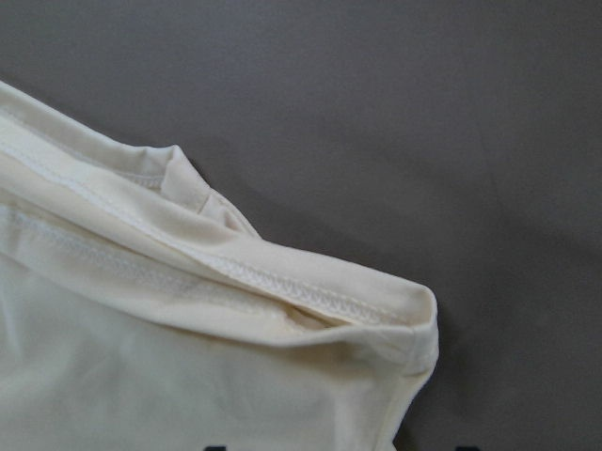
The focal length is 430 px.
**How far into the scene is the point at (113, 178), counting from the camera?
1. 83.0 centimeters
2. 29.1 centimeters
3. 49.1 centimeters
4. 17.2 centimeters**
4. 17.2 centimeters

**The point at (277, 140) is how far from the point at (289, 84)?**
2.2 centimeters

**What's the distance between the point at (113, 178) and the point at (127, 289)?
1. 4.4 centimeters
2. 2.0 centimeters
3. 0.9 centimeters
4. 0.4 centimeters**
1. 4.4 centimeters

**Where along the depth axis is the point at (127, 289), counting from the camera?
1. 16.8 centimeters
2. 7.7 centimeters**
1. 16.8 centimeters

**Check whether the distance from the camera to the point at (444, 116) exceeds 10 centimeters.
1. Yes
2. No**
1. Yes

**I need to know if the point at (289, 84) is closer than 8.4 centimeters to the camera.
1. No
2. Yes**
1. No

